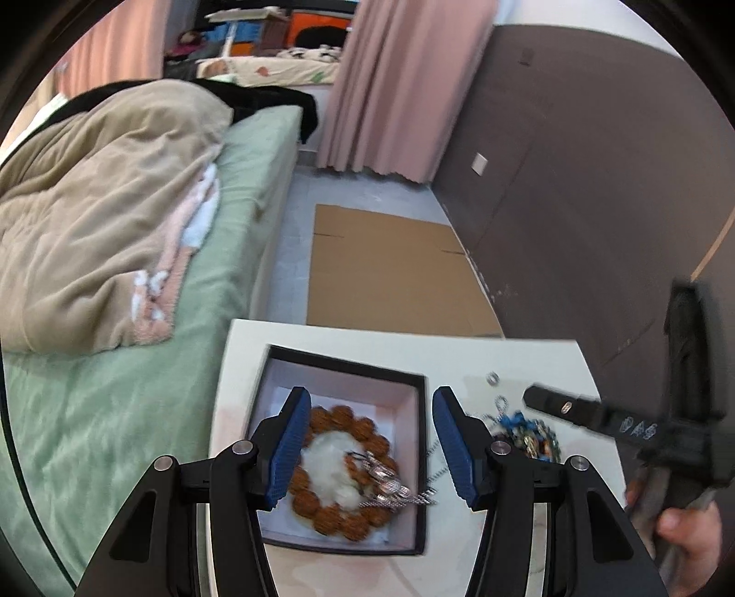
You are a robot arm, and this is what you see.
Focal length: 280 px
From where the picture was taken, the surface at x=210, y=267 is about 27.9 cm away.
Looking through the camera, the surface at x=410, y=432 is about 17.7 cm away.
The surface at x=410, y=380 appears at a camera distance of 18.1 cm.
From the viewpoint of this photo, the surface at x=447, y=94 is 105.3 cm away.
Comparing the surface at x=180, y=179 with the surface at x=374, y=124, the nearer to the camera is the surface at x=180, y=179.
